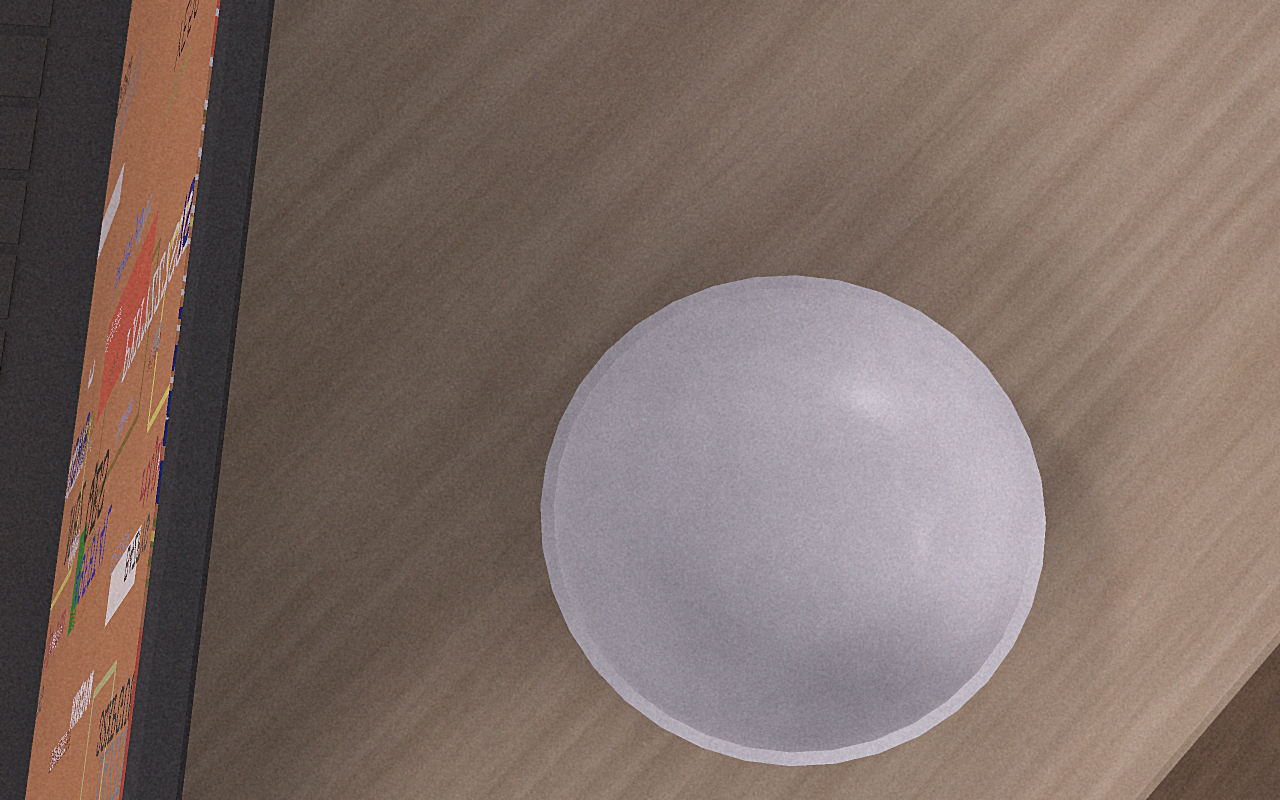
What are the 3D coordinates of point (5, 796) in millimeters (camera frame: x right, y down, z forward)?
(-143, 89, 587)

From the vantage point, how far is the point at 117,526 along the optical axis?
0.47 m

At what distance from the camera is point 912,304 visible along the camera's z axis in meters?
0.64

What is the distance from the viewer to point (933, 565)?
614 mm

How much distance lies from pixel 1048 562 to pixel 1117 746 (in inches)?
1.82

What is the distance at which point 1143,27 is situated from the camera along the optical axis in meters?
0.66

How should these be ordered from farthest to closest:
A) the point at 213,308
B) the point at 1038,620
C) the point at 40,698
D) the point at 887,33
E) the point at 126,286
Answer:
the point at 887,33 → the point at 1038,620 → the point at 40,698 → the point at 126,286 → the point at 213,308

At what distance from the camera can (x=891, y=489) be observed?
62.2 centimetres

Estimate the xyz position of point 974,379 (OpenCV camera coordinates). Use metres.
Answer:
(0.077, -0.005, 0.601)

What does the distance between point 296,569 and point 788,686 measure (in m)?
0.12

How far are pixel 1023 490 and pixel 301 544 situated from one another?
17.0 centimetres

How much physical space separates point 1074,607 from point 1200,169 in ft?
0.39

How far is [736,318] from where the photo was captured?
61.3 cm

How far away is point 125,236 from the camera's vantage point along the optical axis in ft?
1.79

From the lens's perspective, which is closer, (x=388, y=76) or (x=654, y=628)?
(x=654, y=628)

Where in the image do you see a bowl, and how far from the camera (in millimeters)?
(793, 520), 619 millimeters

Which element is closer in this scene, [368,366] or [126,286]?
[126,286]

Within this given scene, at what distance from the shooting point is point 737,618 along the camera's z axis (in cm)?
61.2
